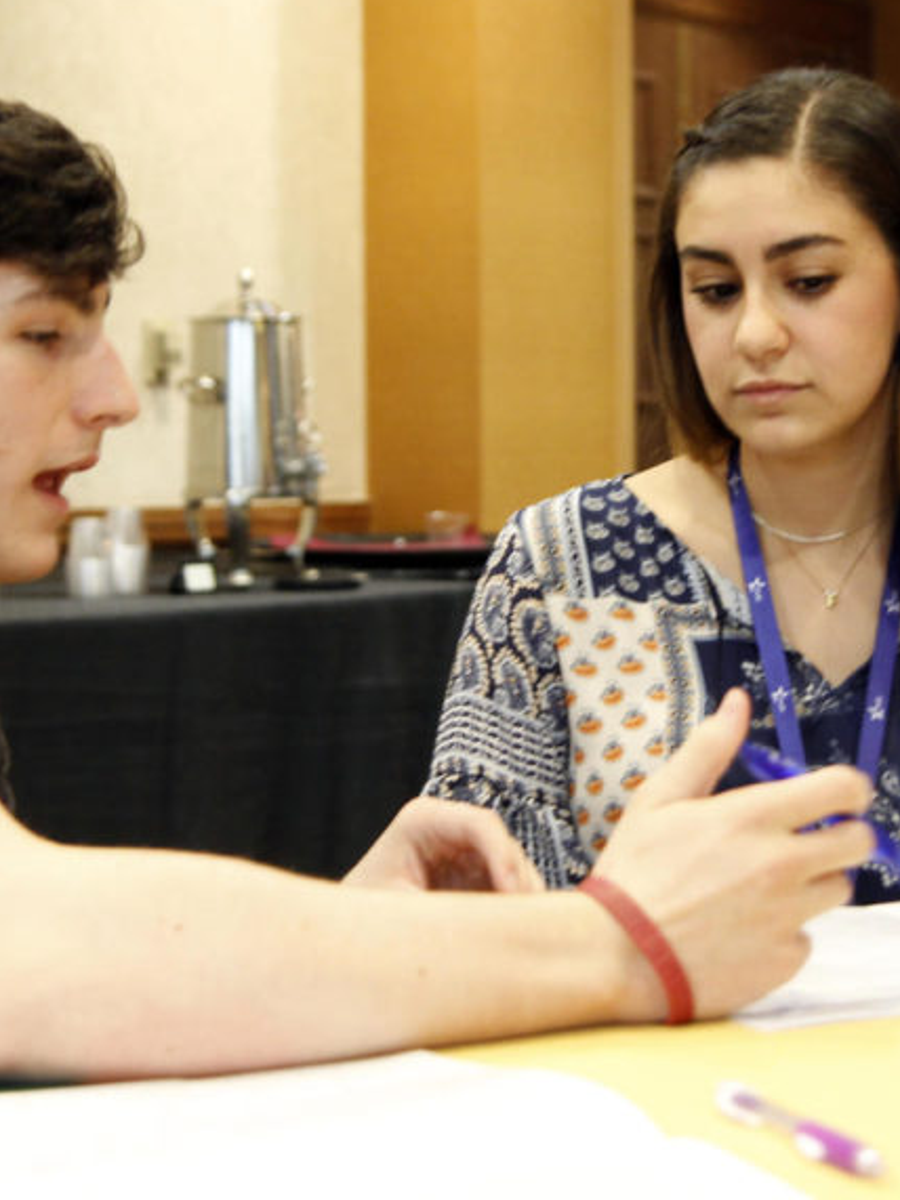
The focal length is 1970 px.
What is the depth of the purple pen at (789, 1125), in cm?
78.9
